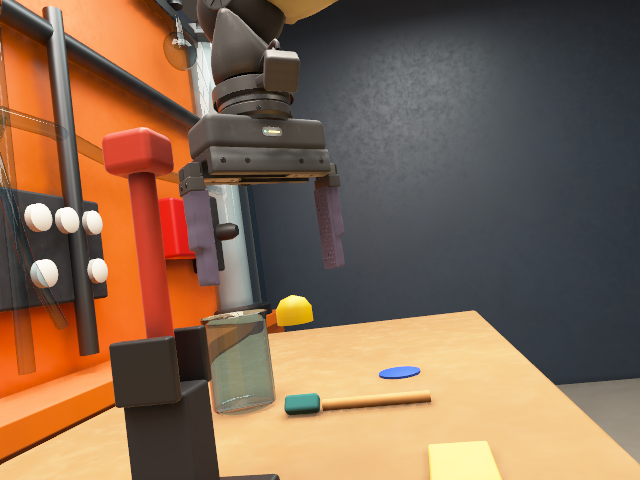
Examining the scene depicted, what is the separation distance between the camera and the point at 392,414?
620 mm

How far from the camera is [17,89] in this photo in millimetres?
1316

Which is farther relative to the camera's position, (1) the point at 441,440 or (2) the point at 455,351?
(2) the point at 455,351

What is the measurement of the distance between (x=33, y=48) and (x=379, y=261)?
2.539 m

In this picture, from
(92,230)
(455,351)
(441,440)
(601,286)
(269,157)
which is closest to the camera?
(269,157)

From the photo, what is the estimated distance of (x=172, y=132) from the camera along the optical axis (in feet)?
7.178

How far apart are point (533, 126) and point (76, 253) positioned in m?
3.027

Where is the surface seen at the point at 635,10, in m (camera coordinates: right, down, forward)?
(2.107, -1.533, 3.195)

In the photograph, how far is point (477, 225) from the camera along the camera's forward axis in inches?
131.95

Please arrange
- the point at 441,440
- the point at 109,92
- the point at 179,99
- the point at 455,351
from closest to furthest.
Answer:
the point at 441,440 < the point at 455,351 < the point at 109,92 < the point at 179,99

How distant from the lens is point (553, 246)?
10.666ft

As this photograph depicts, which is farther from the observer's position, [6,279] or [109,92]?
[109,92]

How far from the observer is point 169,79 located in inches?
88.08

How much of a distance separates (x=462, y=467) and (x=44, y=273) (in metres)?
1.087

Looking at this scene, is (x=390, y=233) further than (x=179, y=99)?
Yes

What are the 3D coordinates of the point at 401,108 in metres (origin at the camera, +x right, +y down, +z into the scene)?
(0.593, -0.956, 3.479)

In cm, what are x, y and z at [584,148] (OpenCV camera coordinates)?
(178.7, -61.8, 323.1)

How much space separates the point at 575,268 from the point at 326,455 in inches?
126.04

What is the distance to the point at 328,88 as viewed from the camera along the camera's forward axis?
11.777ft

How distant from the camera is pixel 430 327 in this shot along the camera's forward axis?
1294 millimetres

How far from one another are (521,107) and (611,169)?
2.361 ft

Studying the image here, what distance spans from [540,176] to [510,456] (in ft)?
10.470

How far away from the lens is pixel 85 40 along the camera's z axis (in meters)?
1.650
